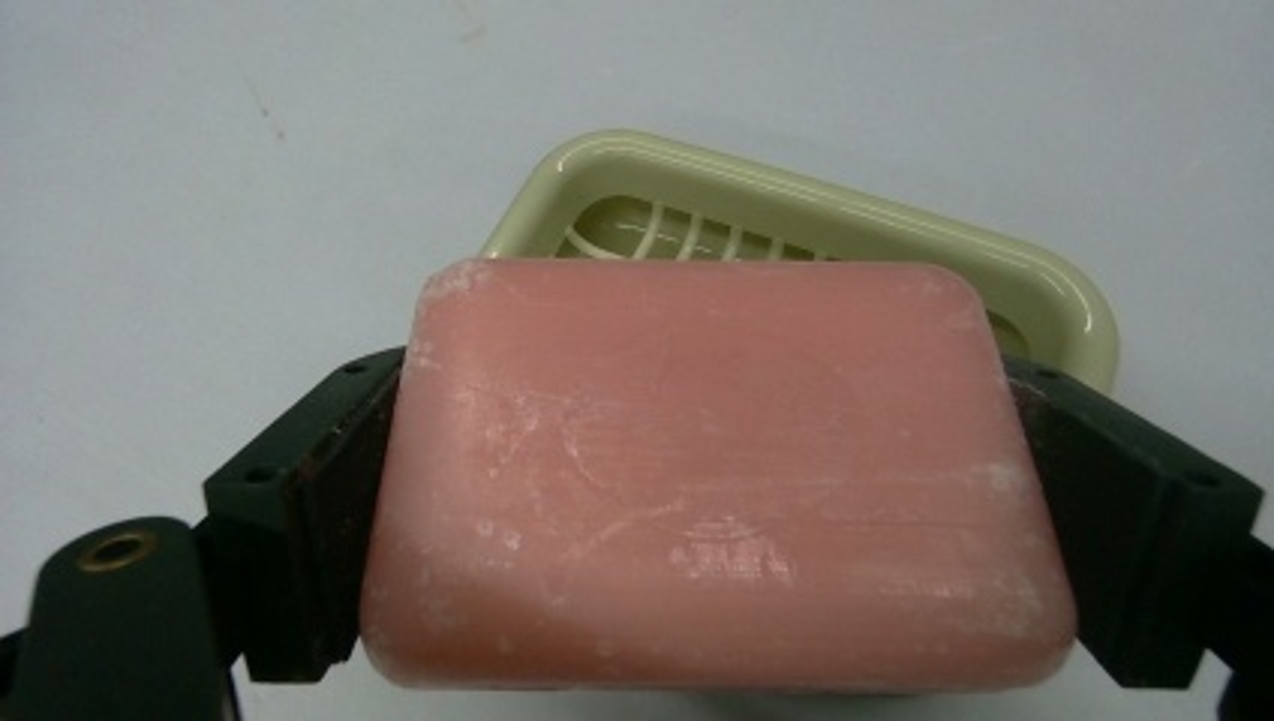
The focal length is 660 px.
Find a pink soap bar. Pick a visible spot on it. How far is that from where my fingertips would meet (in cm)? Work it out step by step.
Where the fingertips would meet: at (687, 398), depth ≈ 11.2 cm
Pink soap bar: at (713, 500), depth ≈ 6.9 cm
Ahead = object depth - fingertip depth = 6.9 - 11.2 = -4.3 cm
Right of the fingertips ≈ -0.1 cm
Down from the fingertips ≈ 0.8 cm
Straight-line distance = √(ahead² + right² + down²) = √((-4.3)² + (-0.1)² + 0.8²) = 4.4 cm
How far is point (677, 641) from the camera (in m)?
0.064
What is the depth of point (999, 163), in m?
0.173
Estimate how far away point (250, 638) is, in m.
0.066
